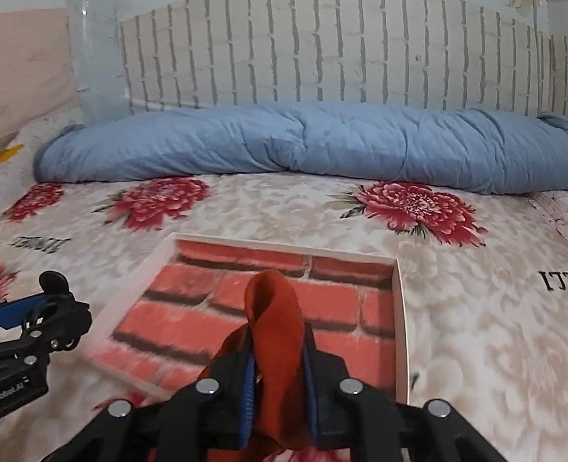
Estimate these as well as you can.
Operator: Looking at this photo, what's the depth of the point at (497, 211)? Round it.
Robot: Approx. 21in.
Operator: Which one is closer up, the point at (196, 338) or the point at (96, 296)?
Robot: The point at (196, 338).
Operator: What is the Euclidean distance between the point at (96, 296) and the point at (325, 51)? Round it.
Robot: Approx. 40in.
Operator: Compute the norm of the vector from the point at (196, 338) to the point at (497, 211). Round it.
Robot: Approx. 26in.
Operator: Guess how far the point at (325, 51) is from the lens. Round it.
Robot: Approx. 36in.
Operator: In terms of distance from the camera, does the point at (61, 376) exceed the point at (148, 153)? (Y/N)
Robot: N.
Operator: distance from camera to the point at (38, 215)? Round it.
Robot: Approx. 25in.
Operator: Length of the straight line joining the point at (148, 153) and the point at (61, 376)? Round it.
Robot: Approx. 25in.
